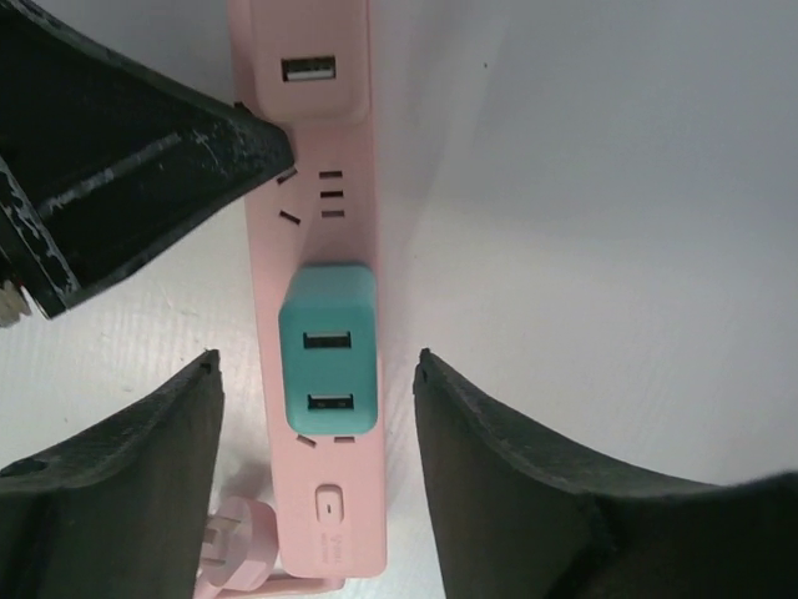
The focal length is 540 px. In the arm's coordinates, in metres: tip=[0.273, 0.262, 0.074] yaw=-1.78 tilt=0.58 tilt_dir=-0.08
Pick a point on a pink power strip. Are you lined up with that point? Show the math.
Pink power strip: pixel (299, 38)
Going straight down, the gripper lands at: (319, 360)
Offset right in the image ≈ -0.004 m
Offset up in the image ≈ 0.081 m
Image right, in the arm's axes = (cos(yaw), sin(yaw)) = (cos(-1.78), sin(-1.78)) = (-0.208, -0.978)
Image up, in the arm's axes = (-sin(yaw), cos(yaw)) = (0.978, -0.208)
Move = offset right * image right + offset up * image up = -0.004 * (-0.208, -0.978) + 0.081 * (0.978, -0.208) = (0.080, -0.013) m
Target = tip + move = (0.273, 0.262) + (0.080, -0.013) = (0.353, 0.249) m
Distance to move = sqrt(0.080^2 + (-0.013)^2) = 0.081 m
Lined up (within 0.02 m)? 0.081 >= 0.02, so no
